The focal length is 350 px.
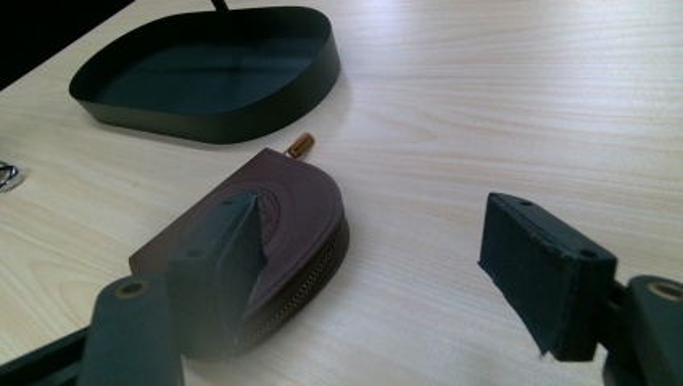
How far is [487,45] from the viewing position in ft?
0.863

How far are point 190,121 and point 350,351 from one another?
198mm

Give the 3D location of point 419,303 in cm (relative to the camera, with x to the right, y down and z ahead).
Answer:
(3.5, 5.0, 15.7)

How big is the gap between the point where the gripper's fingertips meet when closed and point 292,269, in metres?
0.060

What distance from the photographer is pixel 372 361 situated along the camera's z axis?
0.482 ft

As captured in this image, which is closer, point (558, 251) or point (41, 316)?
point (558, 251)

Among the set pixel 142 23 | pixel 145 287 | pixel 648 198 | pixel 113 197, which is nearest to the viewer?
pixel 145 287

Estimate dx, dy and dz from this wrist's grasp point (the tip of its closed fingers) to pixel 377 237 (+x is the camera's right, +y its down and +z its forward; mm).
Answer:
(10, 17, 72)

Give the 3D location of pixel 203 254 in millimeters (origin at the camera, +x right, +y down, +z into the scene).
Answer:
(-27, 13, 70)

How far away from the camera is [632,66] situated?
0.698 feet

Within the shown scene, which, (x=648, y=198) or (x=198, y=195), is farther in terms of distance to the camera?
(x=198, y=195)

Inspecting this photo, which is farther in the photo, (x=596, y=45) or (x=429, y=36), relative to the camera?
(x=429, y=36)

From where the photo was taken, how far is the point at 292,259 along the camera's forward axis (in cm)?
15.8

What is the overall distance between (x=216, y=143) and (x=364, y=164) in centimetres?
12.4

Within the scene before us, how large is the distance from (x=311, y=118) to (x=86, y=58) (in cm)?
41.7

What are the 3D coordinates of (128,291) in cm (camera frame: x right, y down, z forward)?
(-3.9, 1.8, 6.4)

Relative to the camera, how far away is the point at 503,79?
9.25 inches

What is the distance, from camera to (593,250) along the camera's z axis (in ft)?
0.218

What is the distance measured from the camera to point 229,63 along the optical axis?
34.6cm

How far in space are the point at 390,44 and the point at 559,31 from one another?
4.95 inches

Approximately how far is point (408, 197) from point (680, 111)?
150mm

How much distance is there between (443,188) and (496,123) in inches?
2.35

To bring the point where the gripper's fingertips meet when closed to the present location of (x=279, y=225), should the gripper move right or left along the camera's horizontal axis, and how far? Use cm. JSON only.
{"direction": "left", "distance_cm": 3.9}

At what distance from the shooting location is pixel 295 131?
0.257 metres

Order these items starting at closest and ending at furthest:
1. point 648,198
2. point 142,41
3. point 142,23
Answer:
point 648,198, point 142,41, point 142,23

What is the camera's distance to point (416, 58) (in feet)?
0.905

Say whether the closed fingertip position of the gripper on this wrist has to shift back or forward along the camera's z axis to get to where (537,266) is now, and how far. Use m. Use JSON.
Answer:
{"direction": "back", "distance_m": 0.038}
